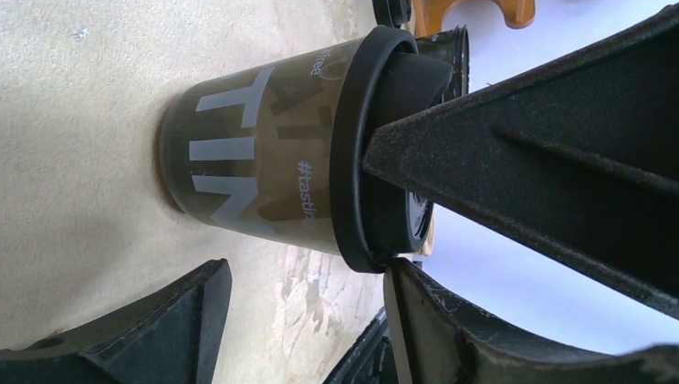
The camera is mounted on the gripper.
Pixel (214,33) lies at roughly 19.5 centimetres from the camera.
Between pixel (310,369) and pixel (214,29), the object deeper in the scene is pixel (310,369).
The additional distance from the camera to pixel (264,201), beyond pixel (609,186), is 4.8 centimetres.
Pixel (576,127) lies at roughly 9.2 centimetres from the camera.
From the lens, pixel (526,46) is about 64.8 centimetres away.
